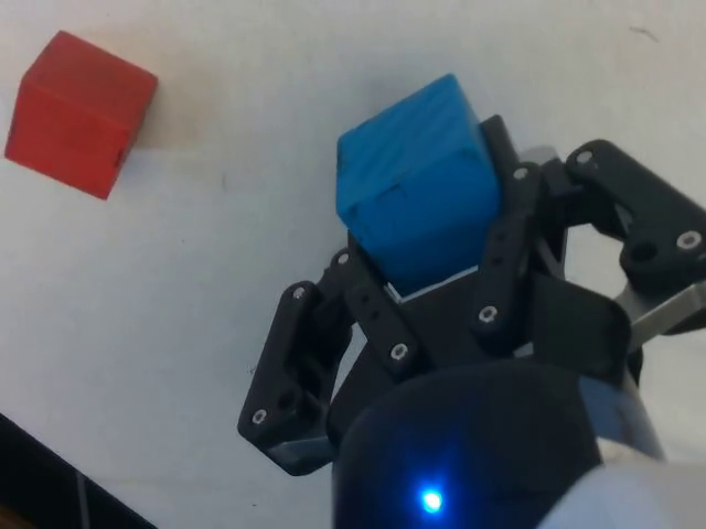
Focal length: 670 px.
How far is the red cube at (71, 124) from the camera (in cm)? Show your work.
True span ≈ 6.6 cm
Edge pixels: (49, 175), (104, 51)
Apparent span = √((104 - 49)² + (175 - 51)²) = 136 px
Depth = focal length × true span / apparent span = 670 × 6.6 / 136 = 32.5 cm
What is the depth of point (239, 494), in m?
0.637
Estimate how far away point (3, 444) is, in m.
0.586
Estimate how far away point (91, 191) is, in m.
0.331
